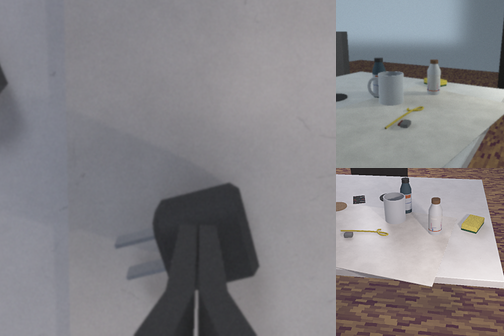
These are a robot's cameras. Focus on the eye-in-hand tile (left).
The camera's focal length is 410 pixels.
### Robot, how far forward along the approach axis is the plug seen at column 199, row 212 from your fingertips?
0.005 m forward.

